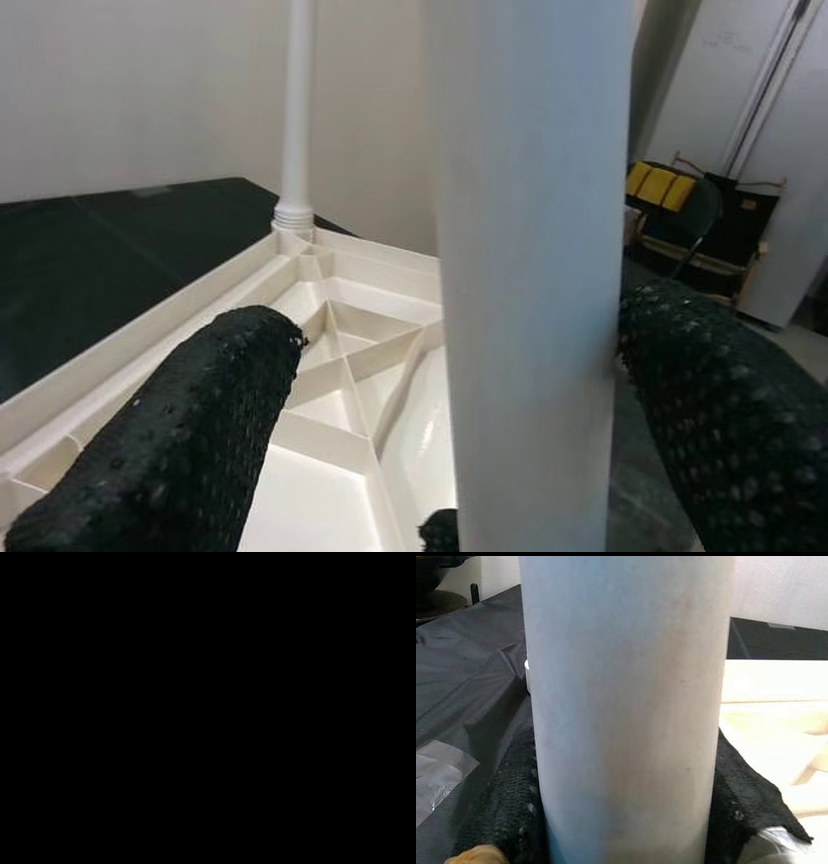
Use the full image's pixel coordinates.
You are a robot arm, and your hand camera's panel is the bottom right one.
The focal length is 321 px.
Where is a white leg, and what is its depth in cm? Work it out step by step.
Position in the image: (626, 711)
Edges: (535, 727), (717, 727)
Apparent size = 717 − 535 = 182 px
Actual size ≈ 3.2 cm
Depth = focal length × actual size ÷ apparent size = 321 × 3.2 ÷ 182 = 5.6 cm
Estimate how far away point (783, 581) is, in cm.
71.1
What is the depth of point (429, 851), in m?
0.187
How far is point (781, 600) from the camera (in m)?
0.729
